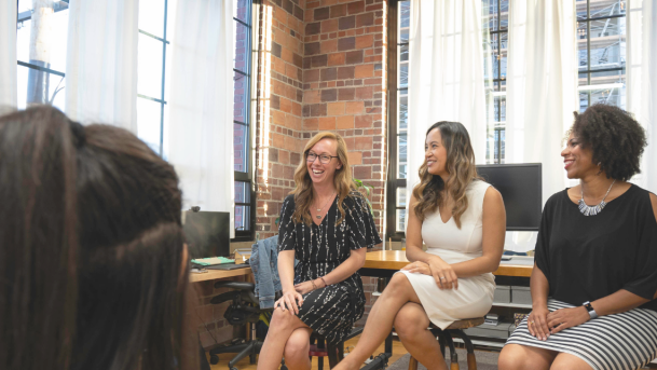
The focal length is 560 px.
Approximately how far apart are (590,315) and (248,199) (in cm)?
336

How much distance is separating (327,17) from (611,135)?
3829 mm

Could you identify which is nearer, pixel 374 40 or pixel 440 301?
pixel 440 301

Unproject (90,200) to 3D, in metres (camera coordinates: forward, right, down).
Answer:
(0.56, -0.23, 0.02)

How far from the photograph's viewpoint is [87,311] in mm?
577

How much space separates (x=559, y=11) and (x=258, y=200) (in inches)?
116

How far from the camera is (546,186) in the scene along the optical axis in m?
4.41

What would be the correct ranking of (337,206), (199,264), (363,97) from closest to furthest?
(337,206) < (199,264) < (363,97)

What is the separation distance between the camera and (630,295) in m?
1.95

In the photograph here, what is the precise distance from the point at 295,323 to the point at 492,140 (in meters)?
3.00

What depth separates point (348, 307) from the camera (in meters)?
2.56

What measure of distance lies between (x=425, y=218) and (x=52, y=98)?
2243 mm

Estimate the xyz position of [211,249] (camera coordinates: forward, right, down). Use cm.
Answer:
(404, -83, 47)

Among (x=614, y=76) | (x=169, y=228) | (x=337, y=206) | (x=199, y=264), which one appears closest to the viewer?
(x=169, y=228)

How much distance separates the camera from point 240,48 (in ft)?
16.4

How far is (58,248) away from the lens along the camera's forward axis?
52 centimetres

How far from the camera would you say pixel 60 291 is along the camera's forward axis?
53 cm

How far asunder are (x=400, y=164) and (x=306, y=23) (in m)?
1.71

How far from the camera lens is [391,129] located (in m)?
5.29

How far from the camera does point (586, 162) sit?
215 cm

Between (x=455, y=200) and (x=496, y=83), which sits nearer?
(x=455, y=200)

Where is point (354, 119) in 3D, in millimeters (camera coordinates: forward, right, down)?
(5297, 251, -618)

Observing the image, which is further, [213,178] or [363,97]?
[363,97]
